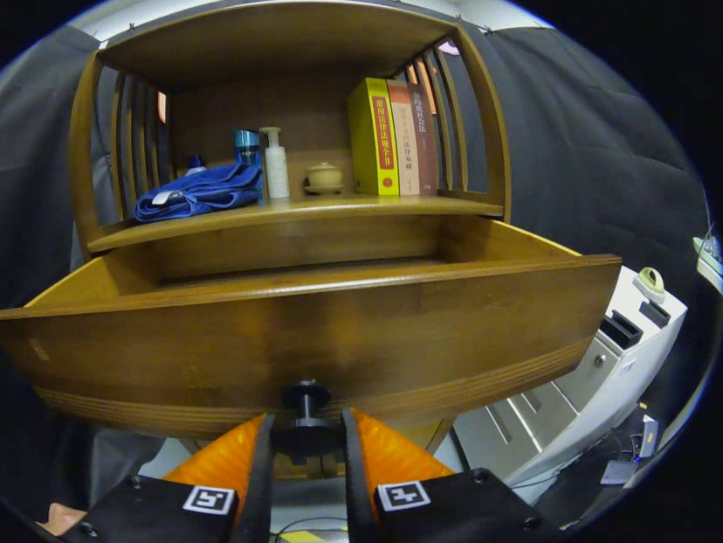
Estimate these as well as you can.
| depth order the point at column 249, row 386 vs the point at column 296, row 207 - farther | The point at column 296, row 207. |
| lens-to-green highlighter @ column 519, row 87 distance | Green highlighter not found. |
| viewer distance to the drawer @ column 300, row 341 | 132 millimeters. |
